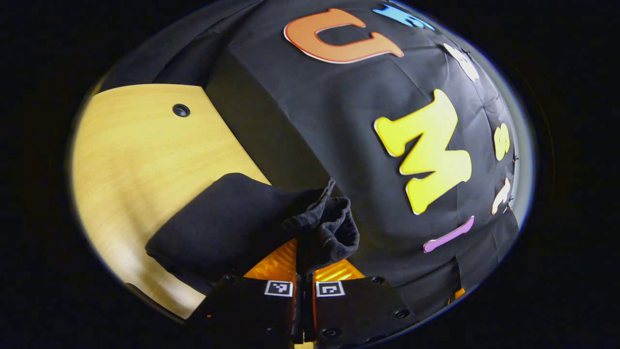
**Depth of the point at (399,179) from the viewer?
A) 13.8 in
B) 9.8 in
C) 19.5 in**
A

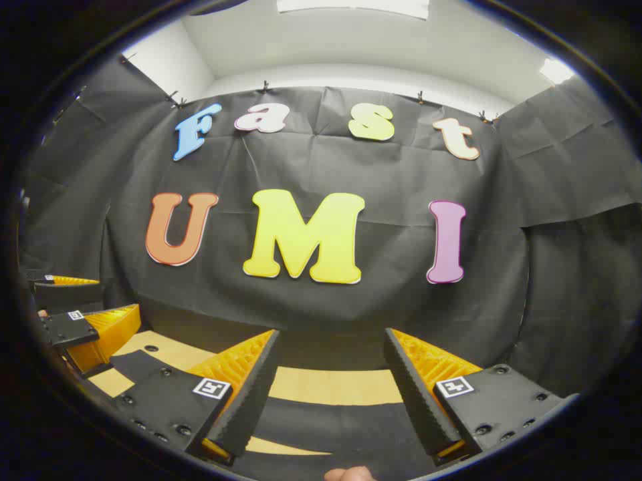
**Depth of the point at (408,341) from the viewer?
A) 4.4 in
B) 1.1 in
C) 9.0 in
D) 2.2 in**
A

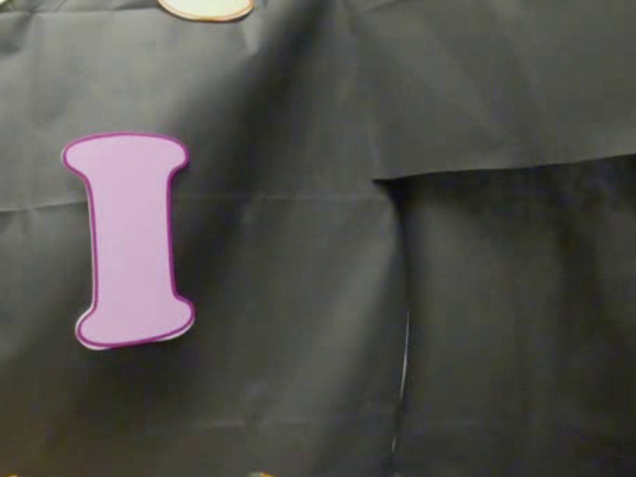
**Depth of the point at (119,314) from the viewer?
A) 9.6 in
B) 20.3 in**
B

